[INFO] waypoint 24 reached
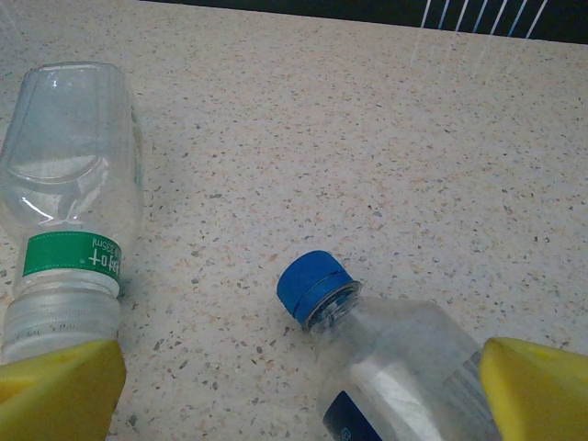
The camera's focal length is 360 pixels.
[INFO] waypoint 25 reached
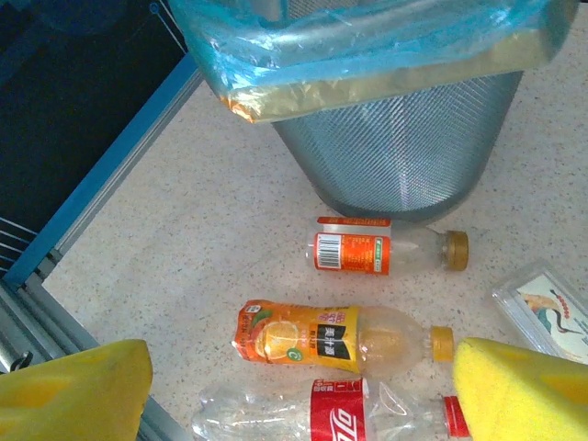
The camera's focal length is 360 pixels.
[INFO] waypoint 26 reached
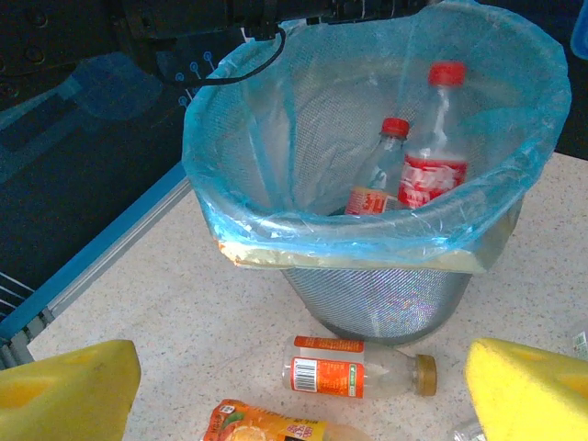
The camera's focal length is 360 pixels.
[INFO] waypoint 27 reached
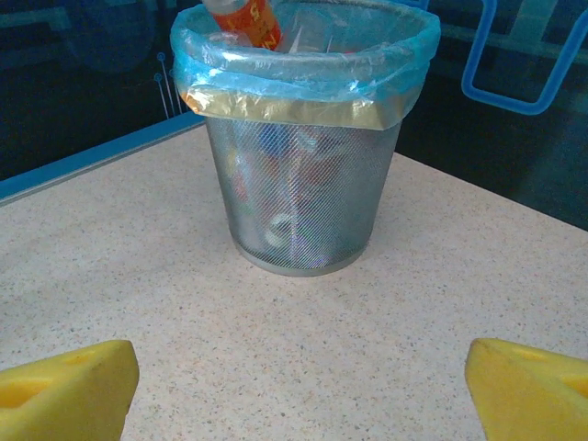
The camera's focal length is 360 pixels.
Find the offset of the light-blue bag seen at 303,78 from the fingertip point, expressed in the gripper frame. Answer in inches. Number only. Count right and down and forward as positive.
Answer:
(+0.2, -2.0, +9.0)
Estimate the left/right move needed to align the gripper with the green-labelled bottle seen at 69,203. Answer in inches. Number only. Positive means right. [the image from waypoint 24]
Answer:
-4.1
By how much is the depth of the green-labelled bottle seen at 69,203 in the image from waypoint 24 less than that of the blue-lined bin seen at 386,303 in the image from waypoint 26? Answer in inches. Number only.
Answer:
5.4
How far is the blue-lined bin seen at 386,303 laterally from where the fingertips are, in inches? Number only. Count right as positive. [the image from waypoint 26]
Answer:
+2.9
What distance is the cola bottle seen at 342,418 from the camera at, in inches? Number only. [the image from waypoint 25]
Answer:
11.5
